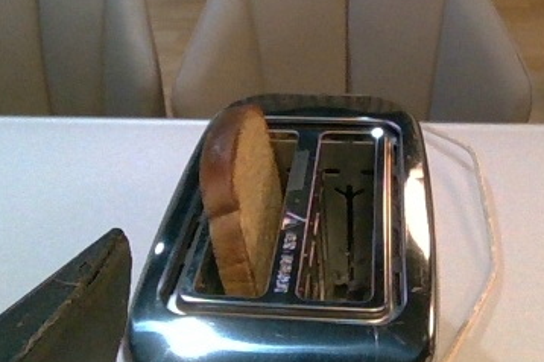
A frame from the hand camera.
Query: In gripper terms, how much left/right and up/down until the tool tip points at the toaster at pixel (284,349)? Roughly is fine.
Result: left by 3 centimetres and down by 16 centimetres
Query: Left or right: which way must the jaws travel to line up with the bread at pixel (242,195)?
Result: left
Query: Report the depth value at the bread at pixel (242,195). Roughly is fine.
Result: 32 centimetres
Query: How far must the jaws travel forward to reach the level of the toaster at pixel (284,349)? Roughly is fine.
Result: 11 centimetres
